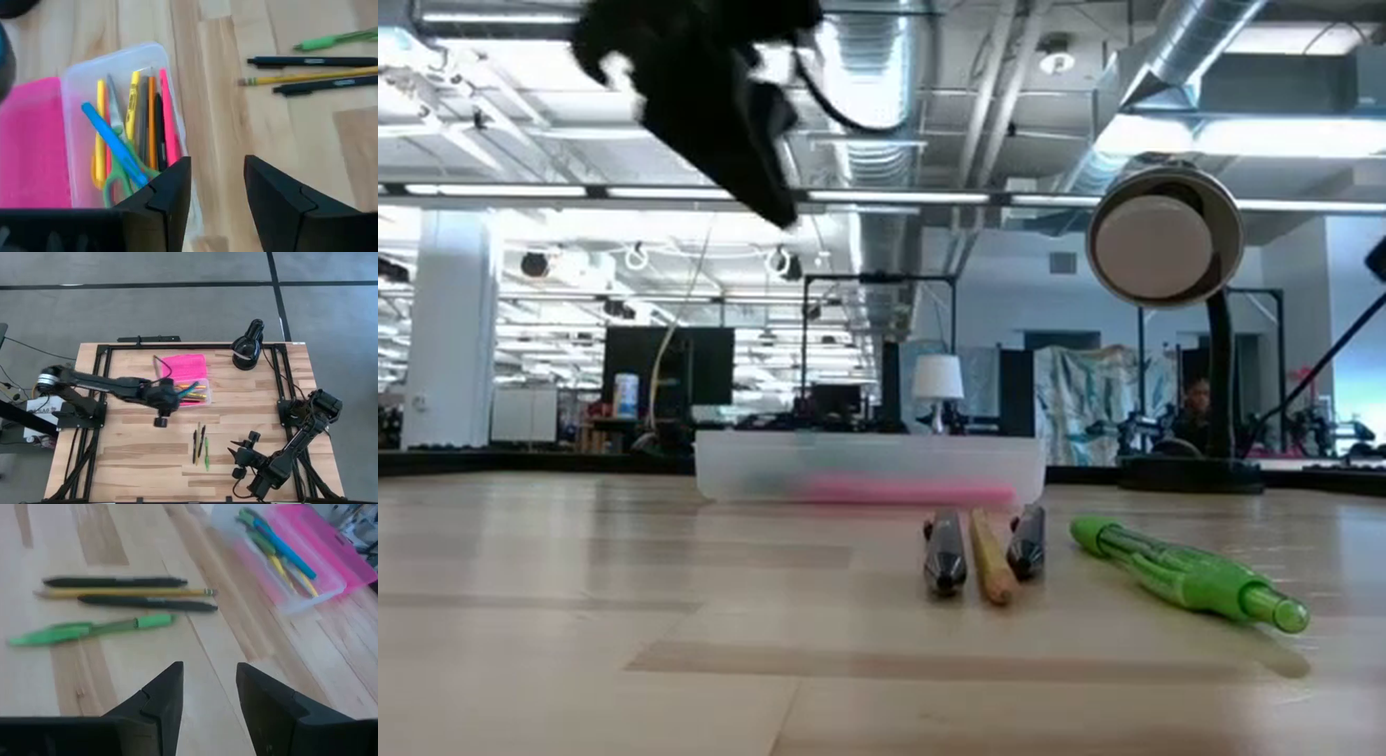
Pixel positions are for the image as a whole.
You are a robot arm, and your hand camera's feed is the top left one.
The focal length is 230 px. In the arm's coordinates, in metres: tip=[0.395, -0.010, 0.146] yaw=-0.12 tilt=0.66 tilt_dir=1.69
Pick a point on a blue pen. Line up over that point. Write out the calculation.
Blue pen: at (112, 142)
Going straight down, the gripper lands at: (233, 183)
Error right in the image ≈ -0.129 m
Error up in the image ≈ 0.044 m
Image right, in the arm's axes = (cos(yaw), sin(yaw)) = (cos(-0.12), sin(-0.12)) = (0.993, -0.120)
Image up, in the arm's axes = (-sin(yaw), cos(yaw)) = (0.120, 0.993)
Move = error right × image right + error up × image up = -0.129 × (0.993, -0.120) + 0.044 × (0.120, 0.993) = (-0.123, 0.059) m
Goal = tip + move = (0.395, -0.010) + (-0.123, 0.059) = (0.272, 0.049) m
Length of the move = √((-0.123)² + 0.059²) = 0.136 m
Already lined up (within 0.02 m)? 0.136 ≥ 0.02, so no
